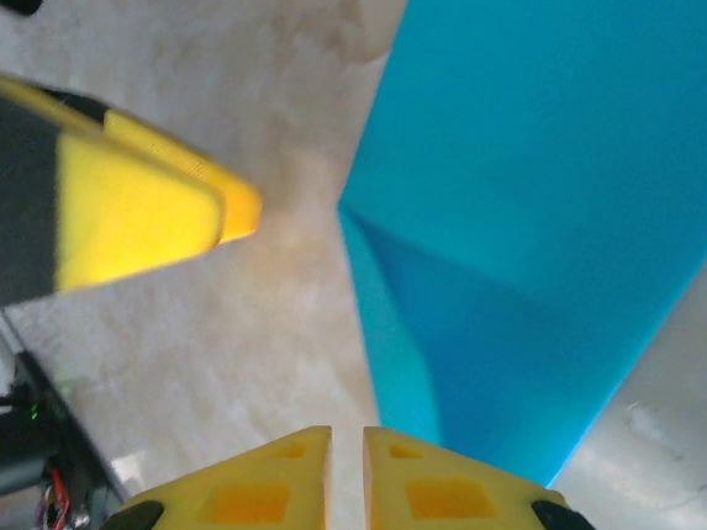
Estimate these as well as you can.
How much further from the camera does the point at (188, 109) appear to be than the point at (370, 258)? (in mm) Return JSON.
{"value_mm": 71}
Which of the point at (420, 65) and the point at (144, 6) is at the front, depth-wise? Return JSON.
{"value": "point at (420, 65)"}
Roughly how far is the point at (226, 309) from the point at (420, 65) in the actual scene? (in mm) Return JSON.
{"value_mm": 131}
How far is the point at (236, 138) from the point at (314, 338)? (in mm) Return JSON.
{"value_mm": 90}
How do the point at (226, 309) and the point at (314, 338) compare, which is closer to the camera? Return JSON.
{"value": "point at (314, 338)"}
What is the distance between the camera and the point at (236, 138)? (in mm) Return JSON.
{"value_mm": 201}
